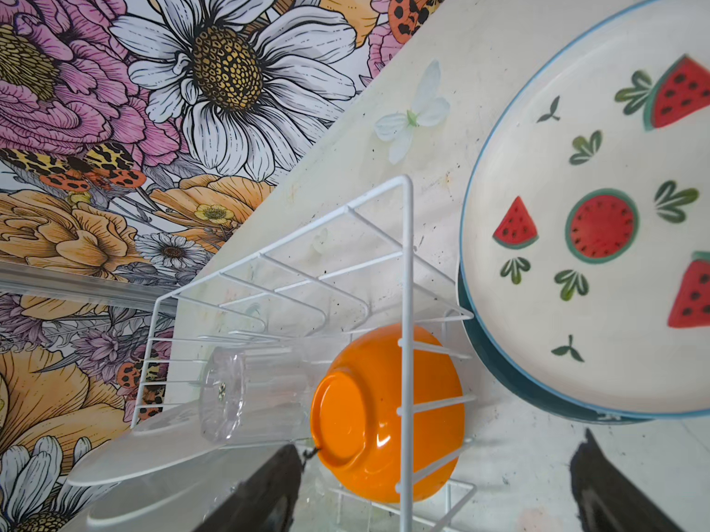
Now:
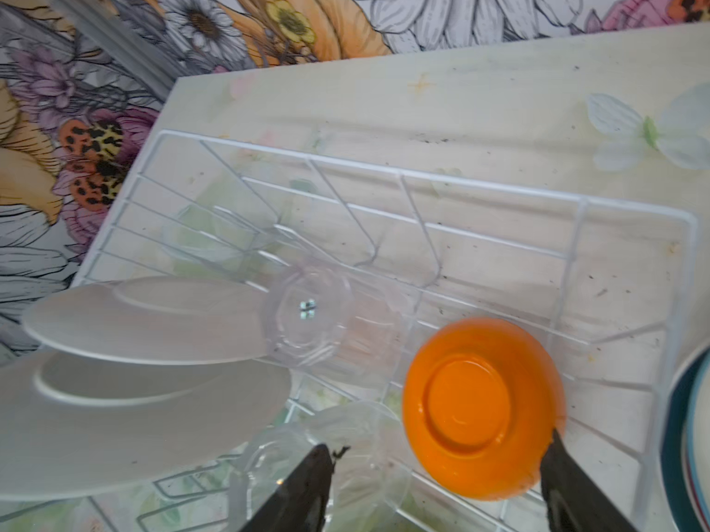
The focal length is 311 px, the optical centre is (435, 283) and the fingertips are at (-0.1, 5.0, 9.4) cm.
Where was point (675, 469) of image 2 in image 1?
[476, 328]
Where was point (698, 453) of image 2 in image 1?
[477, 299]
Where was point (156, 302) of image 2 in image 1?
[152, 428]
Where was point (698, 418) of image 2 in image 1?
[470, 272]
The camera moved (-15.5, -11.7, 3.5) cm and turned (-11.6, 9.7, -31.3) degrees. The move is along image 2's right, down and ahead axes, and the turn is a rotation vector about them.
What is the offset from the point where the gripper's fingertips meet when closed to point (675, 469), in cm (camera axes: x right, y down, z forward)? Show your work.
Same point in image 1: (476, 328)
Lens distortion: small
With the camera's turn undone = (476, 328) rotated by (11.6, -9.7, 31.3) degrees = (413, 268)
Parallax in x = 413 - 675 = -262 px
Pixels from centre = 413 - 435 = -22 px
Depth = (focal length * move right - pixels from centre * move ahead) / parallax = (311 * (-15.5) - (-22) * 3.5) / (-262) = (-4820.5 - (-77)) / (-262) = -4743.5 / (-262) = 18.1 cm
Right of the camera ~ 14.1 cm
Down from the camera ~ 10.1 cm
Offset = (right, down, depth) - fingertips = (14.1, 10.1, 18.1) - (-0.1, 5.0, 9.4) = (14.2, 5.1, 8.7) cm
Would the fingertips close on that exact spot? no
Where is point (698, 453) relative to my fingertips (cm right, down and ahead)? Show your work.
Same point in image 1: (477, 299)
Lens distortion: small
With the camera's turn undone = (477, 299) rotated by (11.6, -9.7, 31.3) degrees = (429, 244)
Parallax in x = 429 - 698 = -269 px
Pixels from centre = 429 - 435 = -6 px
Depth = (focal length * move right - pixels from centre * move ahead) / parallax = (311 * (-15.5) - (-6) * 3.5) / (-269) = (-4820.5 - (-21)) / (-269) = -4799.5 / (-269) = 17.8 cm
Right of the camera ~ 15.2 cm
Down from the camera ~ 9.1 cm
Offset = (right, down, depth) - fingertips = (15.2, 9.1, 17.8) - (-0.1, 5.0, 9.4) = (15.3, 4.1, 8.4) cm
Would the fingertips close on that exact spot? no
